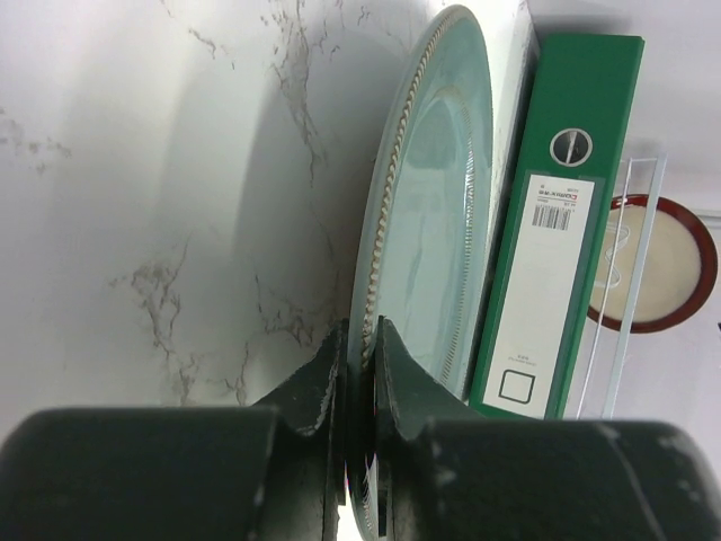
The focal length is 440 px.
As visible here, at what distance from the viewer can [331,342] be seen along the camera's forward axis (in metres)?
0.117

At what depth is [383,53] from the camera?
0.586 feet

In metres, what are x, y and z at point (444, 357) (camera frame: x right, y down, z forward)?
(0.047, 0.052, 0.268)

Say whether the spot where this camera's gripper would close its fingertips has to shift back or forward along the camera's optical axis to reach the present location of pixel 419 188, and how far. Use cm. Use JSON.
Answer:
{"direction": "forward", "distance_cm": 4.9}

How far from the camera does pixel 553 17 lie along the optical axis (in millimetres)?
341

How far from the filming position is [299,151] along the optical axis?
14.7cm

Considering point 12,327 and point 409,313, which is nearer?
point 12,327

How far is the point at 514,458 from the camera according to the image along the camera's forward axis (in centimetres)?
3.2

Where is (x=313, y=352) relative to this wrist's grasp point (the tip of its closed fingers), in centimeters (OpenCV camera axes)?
(-1.9, 1.3, 2.6)

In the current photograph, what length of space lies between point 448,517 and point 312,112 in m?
0.141

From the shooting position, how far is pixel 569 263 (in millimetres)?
339

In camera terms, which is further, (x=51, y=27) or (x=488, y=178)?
(x=488, y=178)

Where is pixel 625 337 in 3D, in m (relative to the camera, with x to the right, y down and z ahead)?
(0.319, 0.080, 0.540)

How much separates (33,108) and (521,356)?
33.9 centimetres

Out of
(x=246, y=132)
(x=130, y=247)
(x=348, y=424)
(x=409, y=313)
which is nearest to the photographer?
(x=348, y=424)

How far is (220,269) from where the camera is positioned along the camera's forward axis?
12.8cm

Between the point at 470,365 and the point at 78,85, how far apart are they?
1.110ft

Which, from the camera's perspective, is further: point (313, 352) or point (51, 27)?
point (313, 352)

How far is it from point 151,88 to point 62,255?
0.042 meters

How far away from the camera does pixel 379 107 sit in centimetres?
18.4

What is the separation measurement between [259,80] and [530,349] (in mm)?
296

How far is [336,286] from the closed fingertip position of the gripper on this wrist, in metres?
0.035

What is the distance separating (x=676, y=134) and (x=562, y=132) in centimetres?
27.1

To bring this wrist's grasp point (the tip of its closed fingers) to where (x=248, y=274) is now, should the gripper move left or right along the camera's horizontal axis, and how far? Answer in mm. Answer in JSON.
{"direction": "left", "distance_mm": 35}

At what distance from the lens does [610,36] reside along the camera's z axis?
33.1 cm

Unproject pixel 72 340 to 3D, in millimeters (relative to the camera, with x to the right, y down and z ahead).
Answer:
(-65, 15, 96)

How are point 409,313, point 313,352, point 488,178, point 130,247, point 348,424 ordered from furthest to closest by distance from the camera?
1. point 488,178
2. point 409,313
3. point 313,352
4. point 130,247
5. point 348,424
